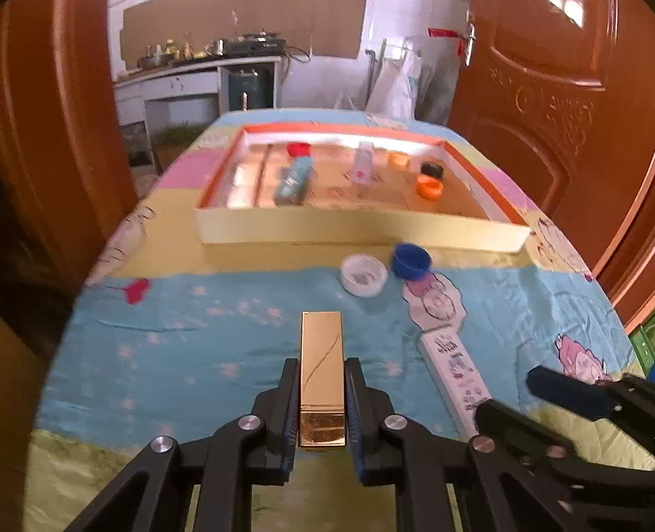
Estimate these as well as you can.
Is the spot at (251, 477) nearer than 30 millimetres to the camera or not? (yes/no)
No.
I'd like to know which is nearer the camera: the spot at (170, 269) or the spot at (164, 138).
The spot at (170, 269).
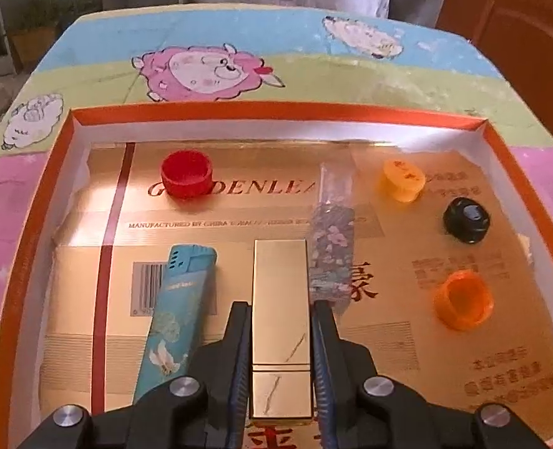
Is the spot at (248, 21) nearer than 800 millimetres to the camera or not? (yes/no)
Yes.
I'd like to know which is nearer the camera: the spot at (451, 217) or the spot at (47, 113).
The spot at (451, 217).
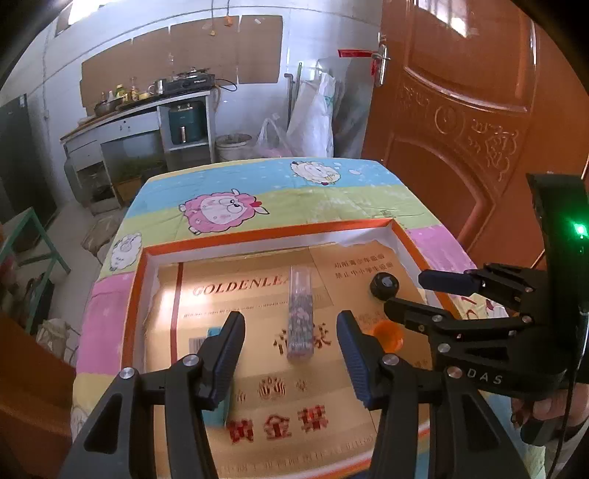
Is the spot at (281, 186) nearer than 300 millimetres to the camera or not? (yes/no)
No.
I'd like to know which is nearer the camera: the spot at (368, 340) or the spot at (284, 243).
The spot at (368, 340).
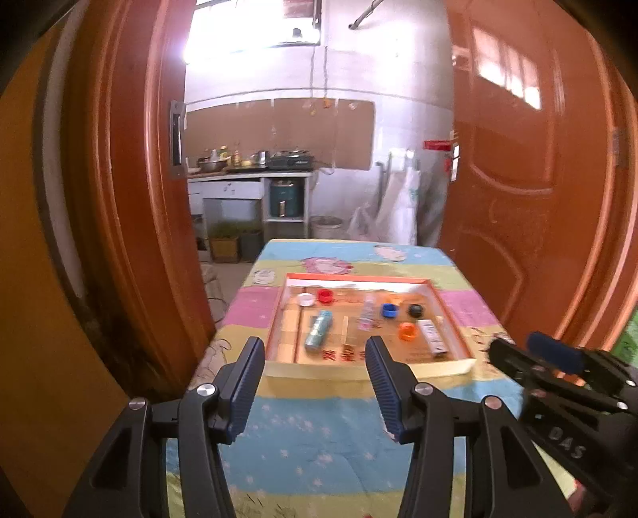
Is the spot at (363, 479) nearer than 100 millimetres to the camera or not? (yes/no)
No.
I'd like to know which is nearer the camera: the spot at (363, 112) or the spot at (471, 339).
The spot at (471, 339).
